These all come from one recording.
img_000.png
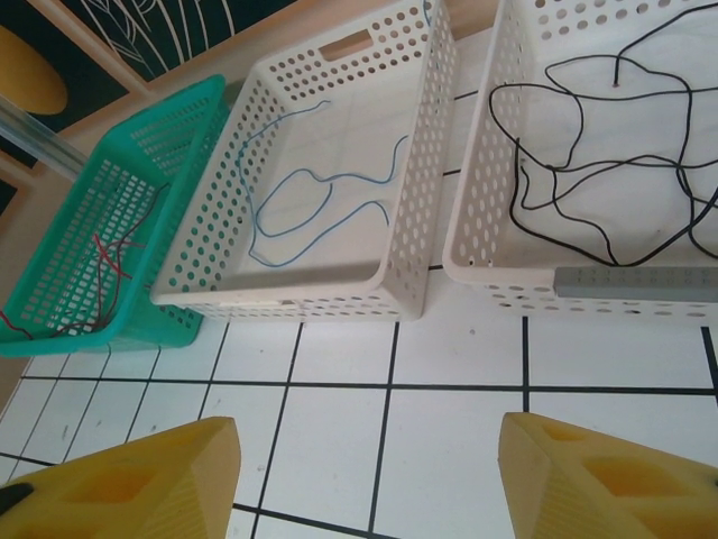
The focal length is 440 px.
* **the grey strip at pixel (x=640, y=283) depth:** 8.1 inches
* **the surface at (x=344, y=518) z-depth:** 12.0 inches
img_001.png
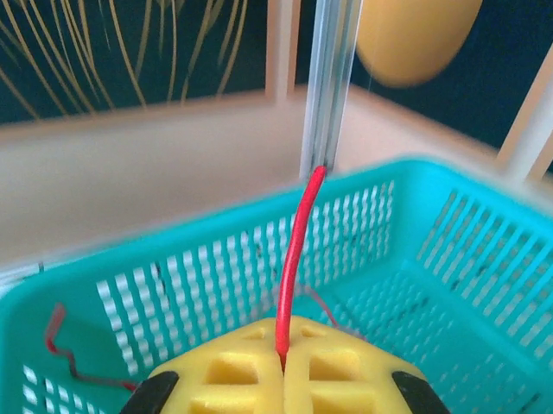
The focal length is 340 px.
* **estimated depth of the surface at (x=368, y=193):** 11.6 inches
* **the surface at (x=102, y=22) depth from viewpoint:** 12.6 inches
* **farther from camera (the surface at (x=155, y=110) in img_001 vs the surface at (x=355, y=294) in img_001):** the surface at (x=155, y=110) in img_001
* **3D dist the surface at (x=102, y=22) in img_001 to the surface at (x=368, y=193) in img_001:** 11.6 inches
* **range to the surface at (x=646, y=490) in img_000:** 2.7 inches
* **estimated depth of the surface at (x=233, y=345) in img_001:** 2.9 inches
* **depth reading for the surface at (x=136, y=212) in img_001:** 17.1 inches
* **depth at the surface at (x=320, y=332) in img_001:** 3.2 inches
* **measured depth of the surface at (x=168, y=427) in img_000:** 17.2 inches
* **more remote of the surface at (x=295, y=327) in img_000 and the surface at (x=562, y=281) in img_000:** the surface at (x=295, y=327) in img_000
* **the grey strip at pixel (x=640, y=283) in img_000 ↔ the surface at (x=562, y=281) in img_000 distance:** 1.3 inches
